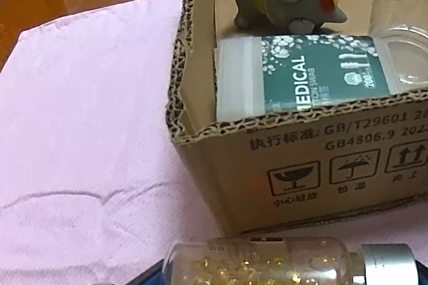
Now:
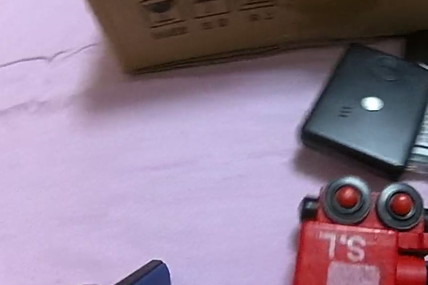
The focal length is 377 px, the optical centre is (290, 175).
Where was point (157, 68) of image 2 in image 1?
[269, 230]
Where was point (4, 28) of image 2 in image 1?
[26, 135]
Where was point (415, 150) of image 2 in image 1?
out of view
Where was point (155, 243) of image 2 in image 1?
out of view
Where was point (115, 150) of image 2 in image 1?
out of view
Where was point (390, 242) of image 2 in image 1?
out of view
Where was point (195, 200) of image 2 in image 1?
out of view
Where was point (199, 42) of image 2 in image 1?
[328, 205]
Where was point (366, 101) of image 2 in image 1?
out of view
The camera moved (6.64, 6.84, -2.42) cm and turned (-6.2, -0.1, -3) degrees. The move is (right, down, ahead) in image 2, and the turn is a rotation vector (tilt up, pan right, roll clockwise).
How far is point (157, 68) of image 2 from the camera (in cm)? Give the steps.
In image 1: (269, 230)
Lens distortion: too large to triangulate
Depth ≈ 20.3 cm
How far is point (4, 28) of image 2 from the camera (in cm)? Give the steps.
In image 1: (26, 135)
Lens distortion: too large to triangulate
Depth ≈ 24.5 cm
